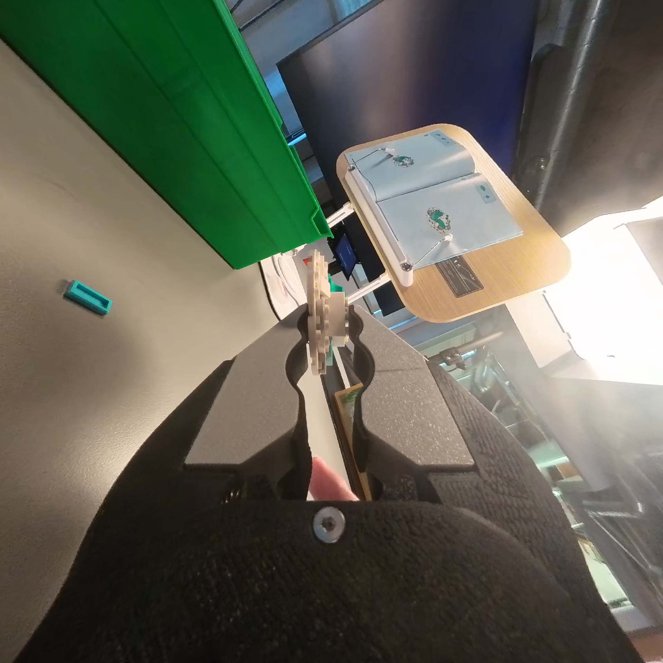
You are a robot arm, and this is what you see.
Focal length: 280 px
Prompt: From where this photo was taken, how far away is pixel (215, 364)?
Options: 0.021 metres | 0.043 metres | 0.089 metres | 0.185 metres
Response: 0.185 metres

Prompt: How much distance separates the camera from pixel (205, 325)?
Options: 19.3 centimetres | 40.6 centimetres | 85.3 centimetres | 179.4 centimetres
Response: 19.3 centimetres

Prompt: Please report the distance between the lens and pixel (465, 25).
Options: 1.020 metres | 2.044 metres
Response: 1.020 metres

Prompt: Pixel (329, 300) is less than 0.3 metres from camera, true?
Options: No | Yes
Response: Yes

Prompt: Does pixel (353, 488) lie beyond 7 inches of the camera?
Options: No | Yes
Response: Yes

